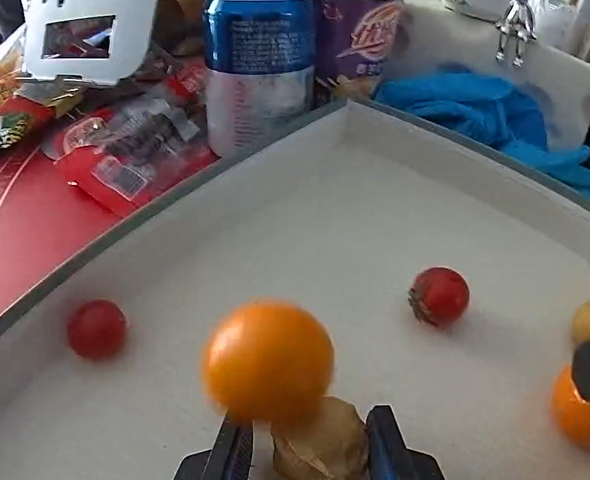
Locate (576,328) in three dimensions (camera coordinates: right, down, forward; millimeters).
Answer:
(123, 34, 153)

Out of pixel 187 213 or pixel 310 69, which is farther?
pixel 310 69

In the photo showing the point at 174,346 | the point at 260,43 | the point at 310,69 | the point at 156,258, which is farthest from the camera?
the point at 310,69

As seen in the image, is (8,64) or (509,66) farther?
(8,64)

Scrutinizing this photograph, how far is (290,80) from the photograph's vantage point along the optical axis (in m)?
0.223

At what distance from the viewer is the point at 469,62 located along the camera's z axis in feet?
0.850

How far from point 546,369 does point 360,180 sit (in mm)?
143

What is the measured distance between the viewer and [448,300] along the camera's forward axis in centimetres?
15.2

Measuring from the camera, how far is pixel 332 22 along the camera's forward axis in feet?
0.755

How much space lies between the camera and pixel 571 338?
0.528 ft

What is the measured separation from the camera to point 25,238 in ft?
0.676

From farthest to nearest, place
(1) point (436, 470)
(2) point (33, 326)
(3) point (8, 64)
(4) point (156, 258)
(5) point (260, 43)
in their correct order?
1. (3) point (8, 64)
2. (5) point (260, 43)
3. (4) point (156, 258)
4. (2) point (33, 326)
5. (1) point (436, 470)

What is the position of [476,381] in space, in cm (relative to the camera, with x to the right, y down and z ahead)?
(6.9, 5.2, 14.4)

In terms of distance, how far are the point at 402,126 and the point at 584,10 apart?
0.165 m

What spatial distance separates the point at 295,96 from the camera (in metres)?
0.231

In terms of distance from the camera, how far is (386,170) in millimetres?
252

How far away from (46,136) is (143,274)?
215mm

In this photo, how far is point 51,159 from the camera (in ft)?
0.894

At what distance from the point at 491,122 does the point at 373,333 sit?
0.564 feet

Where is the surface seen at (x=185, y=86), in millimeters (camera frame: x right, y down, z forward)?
(-76, -110, 278)

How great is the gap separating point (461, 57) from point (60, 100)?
303 mm

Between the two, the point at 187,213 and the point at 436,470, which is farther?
the point at 187,213

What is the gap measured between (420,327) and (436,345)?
0.010 metres
